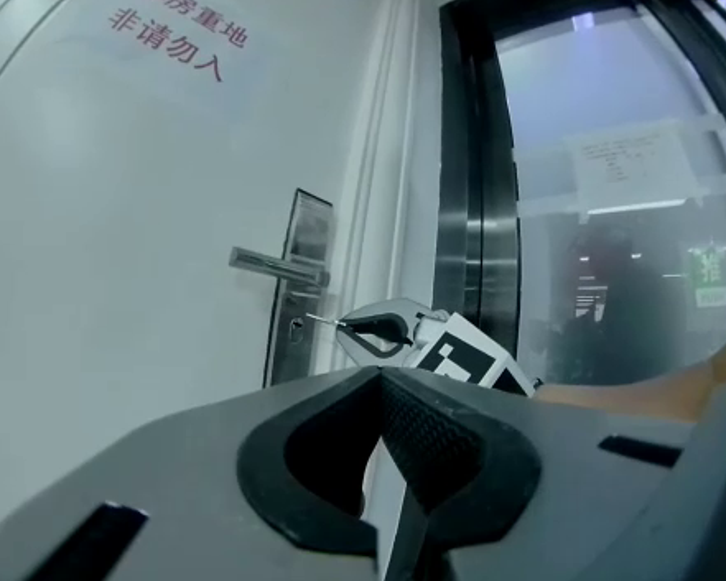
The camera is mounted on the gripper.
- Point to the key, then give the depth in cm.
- 316,318, 38.5 cm
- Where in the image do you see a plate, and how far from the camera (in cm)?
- 290,290, 35.4 cm
